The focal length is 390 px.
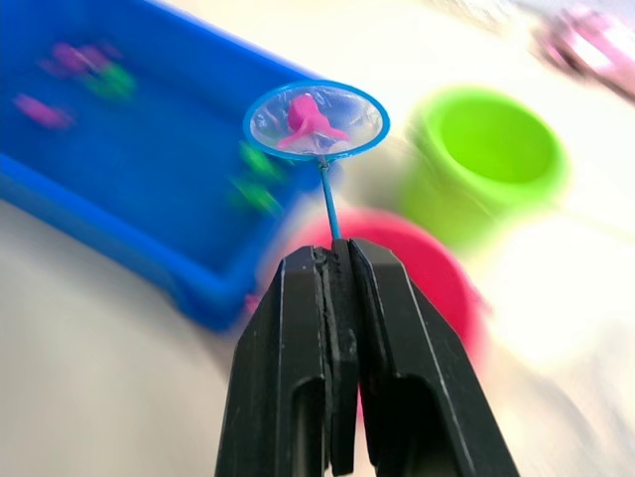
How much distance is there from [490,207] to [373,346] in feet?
0.75

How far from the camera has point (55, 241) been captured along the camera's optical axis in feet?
0.93

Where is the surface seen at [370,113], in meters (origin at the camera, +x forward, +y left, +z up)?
(0.209, -0.029, 0.066)

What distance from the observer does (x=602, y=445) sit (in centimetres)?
28.0

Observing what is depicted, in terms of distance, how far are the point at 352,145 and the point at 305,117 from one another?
0.03 meters

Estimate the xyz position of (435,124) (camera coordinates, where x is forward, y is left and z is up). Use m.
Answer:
(0.276, -0.084, 0.079)

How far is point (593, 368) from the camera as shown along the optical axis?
1.021 ft

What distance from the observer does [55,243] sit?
0.28m

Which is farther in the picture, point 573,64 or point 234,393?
point 573,64

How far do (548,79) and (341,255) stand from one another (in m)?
0.58

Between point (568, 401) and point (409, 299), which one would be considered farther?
point (568, 401)

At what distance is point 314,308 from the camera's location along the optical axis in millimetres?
64

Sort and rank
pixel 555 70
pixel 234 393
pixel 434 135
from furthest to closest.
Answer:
pixel 555 70 > pixel 434 135 > pixel 234 393

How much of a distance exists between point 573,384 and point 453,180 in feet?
0.63

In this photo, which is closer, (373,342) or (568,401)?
(373,342)

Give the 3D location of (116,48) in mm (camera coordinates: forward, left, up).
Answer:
(362, 187, 176)

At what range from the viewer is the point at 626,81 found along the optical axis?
21.11 inches

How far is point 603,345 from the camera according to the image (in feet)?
1.07

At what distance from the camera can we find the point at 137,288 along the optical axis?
0.911 feet

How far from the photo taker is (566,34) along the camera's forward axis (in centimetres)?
56.9

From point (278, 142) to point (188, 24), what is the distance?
188mm

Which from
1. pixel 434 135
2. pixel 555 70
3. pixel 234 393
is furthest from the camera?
pixel 555 70

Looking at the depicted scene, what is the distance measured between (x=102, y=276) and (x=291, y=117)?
17.9 cm
